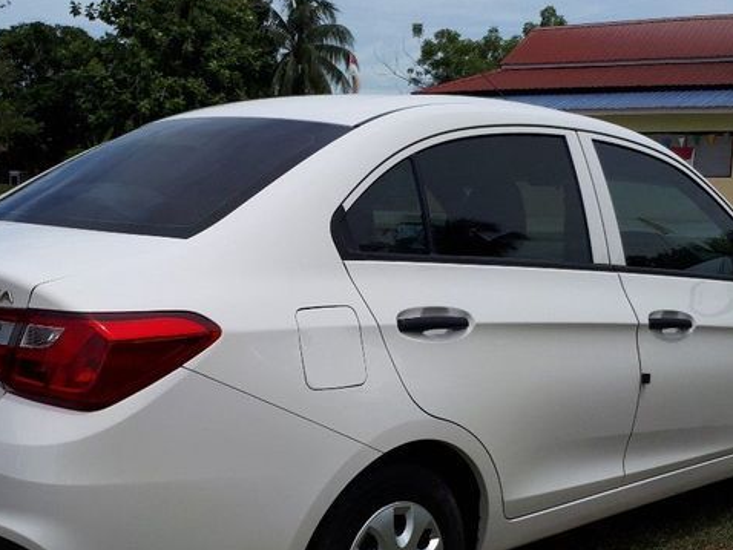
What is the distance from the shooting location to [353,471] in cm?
288

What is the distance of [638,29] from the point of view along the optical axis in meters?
34.6

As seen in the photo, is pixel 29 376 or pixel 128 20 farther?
pixel 128 20

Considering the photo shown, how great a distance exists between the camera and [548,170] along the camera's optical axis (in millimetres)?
3824

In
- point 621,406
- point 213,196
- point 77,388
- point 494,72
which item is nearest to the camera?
point 77,388

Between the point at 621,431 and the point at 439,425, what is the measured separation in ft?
3.19

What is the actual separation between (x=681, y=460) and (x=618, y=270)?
81 cm

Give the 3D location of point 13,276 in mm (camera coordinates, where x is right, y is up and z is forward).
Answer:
(-846, -3, 2621)

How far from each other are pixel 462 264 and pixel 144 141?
3.86ft

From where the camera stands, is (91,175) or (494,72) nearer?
(91,175)

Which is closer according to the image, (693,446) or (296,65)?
(693,446)

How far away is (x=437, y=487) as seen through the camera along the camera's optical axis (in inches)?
126

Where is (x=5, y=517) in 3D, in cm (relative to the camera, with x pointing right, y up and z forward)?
(-84, -56, 252)

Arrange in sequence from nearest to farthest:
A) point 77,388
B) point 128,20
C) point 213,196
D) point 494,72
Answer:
point 77,388
point 213,196
point 494,72
point 128,20

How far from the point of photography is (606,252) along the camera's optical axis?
3858 millimetres

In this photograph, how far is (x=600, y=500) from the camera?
3804 millimetres

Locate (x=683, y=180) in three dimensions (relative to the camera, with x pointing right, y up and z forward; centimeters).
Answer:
(121, 36, 441)

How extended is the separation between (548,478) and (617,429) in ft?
1.20

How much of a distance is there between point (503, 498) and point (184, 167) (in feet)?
4.57

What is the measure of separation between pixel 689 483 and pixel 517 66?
3122 cm

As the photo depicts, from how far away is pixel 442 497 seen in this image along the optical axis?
3.20 m

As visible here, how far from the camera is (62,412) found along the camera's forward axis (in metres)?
2.52

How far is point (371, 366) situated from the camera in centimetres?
294
